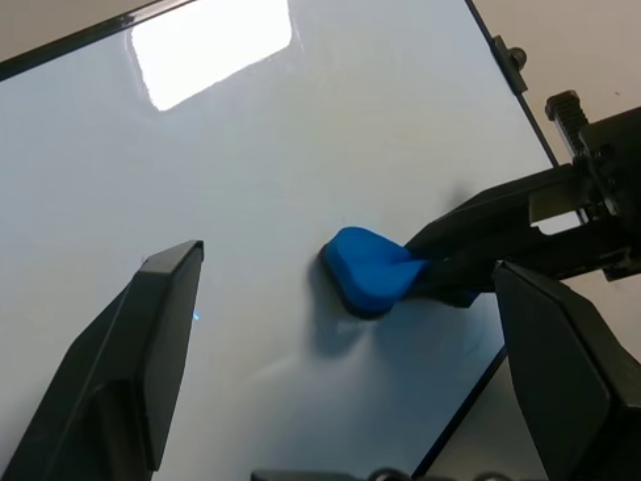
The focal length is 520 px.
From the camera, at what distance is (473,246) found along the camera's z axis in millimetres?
217

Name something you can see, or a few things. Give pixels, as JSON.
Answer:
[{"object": "eraser", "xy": [371, 270]}]

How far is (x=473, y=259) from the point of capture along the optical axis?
0.213 meters

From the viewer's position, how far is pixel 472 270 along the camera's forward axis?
213 millimetres

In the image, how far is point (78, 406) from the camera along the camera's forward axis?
71 mm

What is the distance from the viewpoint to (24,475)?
6.2 centimetres
